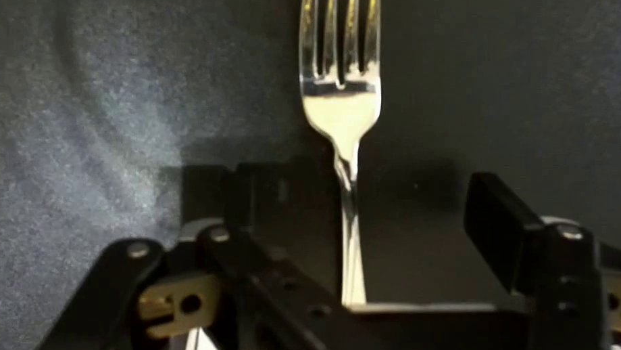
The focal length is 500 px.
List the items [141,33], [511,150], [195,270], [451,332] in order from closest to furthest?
1. [451,332]
2. [195,270]
3. [141,33]
4. [511,150]

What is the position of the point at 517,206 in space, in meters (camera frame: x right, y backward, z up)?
(0.056, -0.141, -0.009)

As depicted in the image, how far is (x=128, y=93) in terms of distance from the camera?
159mm

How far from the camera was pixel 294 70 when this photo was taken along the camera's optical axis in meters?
0.17

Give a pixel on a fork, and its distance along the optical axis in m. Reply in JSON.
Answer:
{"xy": [342, 106], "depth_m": 0.168}

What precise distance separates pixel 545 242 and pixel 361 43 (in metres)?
0.08

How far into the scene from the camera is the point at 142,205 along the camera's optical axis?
166 millimetres

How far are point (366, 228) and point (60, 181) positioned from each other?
0.348ft

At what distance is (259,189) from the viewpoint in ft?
0.56

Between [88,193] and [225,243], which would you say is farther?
[88,193]

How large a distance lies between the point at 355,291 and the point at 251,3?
106 millimetres

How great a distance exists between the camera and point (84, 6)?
153mm

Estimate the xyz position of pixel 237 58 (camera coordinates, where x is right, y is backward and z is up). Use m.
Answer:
(-0.024, -0.162, 0.039)

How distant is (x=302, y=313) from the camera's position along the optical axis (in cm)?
8.7

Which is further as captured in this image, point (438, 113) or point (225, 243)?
point (438, 113)

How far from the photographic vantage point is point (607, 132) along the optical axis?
18.5cm

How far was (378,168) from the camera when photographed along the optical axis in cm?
17.5

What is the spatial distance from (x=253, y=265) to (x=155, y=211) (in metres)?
0.08
